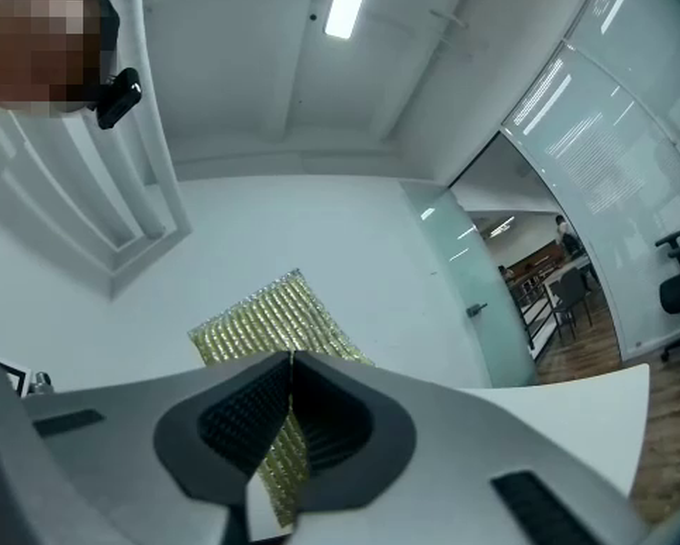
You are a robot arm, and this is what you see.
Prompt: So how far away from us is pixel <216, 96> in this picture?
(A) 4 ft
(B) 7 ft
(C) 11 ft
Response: A

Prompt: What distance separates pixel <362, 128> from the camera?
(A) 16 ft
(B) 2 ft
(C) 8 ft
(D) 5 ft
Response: C

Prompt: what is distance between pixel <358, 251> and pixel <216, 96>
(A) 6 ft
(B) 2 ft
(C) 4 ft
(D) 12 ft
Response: A

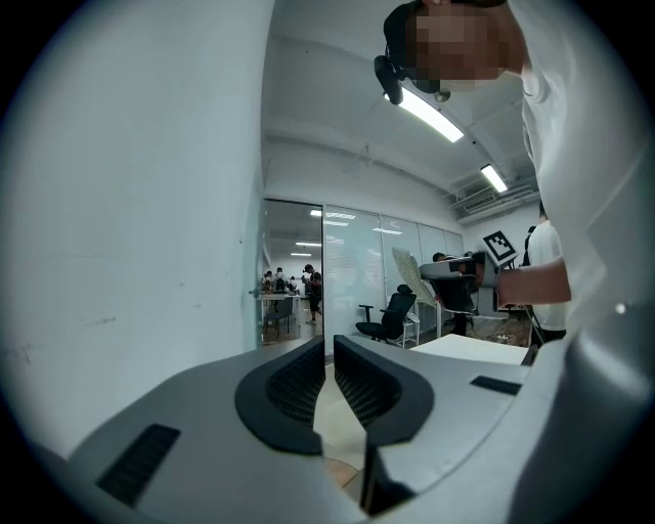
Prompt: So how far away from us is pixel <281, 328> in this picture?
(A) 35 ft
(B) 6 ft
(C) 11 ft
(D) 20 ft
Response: C

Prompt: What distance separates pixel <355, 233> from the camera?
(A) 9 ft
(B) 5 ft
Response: A

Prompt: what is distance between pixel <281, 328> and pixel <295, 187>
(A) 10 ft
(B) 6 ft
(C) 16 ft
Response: A

